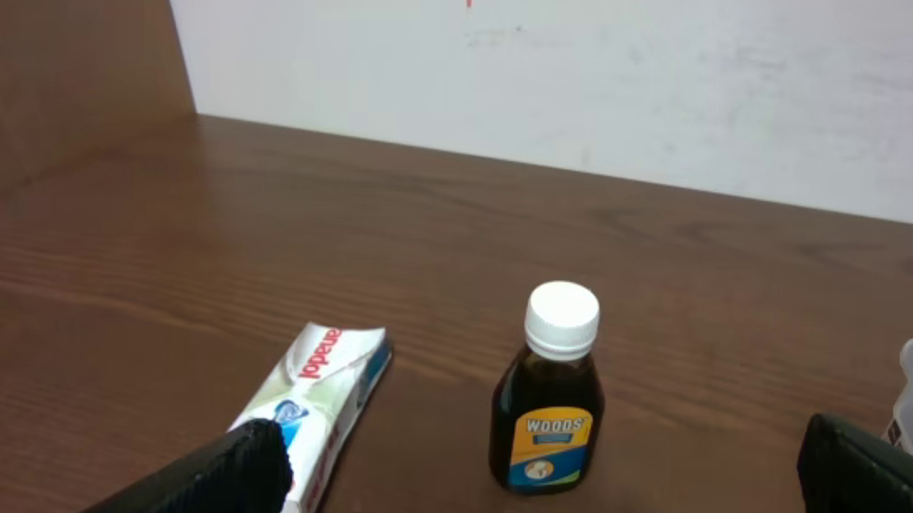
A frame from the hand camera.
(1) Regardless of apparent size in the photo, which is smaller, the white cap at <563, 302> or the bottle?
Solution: The white cap
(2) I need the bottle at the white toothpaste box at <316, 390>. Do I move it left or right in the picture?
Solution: Left
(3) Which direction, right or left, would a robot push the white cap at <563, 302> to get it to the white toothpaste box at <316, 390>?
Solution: Left
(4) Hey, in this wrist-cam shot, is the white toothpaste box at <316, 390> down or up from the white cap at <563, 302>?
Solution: Down
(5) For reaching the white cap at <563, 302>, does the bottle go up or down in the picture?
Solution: Up
